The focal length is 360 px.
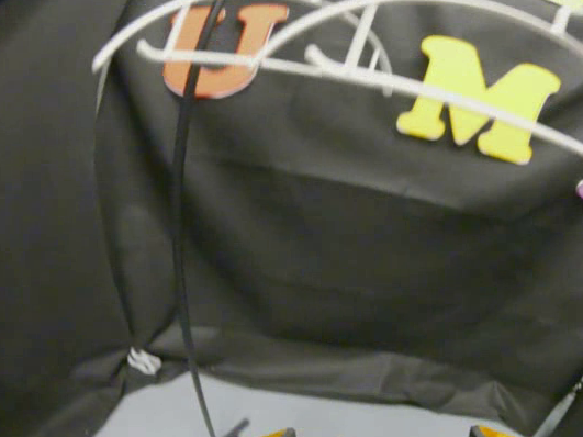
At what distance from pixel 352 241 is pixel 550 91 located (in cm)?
61.1

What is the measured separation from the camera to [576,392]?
81.7 cm

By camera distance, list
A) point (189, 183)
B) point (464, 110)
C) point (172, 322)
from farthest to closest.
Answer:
point (172, 322) > point (189, 183) > point (464, 110)

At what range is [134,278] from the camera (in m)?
1.050

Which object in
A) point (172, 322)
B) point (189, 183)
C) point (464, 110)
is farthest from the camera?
point (172, 322)

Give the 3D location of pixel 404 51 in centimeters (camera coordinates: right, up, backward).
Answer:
(20.3, 41.8, -65.0)

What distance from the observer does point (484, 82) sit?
62.3cm

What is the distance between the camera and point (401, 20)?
0.629 meters

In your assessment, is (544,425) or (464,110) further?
(544,425)

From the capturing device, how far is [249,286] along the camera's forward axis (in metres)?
0.947

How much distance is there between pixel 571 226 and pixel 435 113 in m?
0.480

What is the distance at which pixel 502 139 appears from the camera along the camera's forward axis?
2.131ft

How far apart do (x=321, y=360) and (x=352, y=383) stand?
13.8cm

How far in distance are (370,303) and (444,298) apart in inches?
7.85

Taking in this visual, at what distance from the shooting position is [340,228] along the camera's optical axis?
2.664 feet

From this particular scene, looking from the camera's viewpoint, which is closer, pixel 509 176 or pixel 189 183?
pixel 509 176

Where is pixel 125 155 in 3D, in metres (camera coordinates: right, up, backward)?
(-0.457, 0.210, -0.871)

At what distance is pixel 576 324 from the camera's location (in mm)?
764

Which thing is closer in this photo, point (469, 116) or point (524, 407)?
point (469, 116)

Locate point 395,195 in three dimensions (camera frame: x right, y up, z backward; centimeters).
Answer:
(22.6, 6.0, -75.1)

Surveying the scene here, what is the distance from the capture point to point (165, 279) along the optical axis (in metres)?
1.036

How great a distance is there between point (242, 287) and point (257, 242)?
170mm

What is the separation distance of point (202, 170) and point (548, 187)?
82.4 centimetres
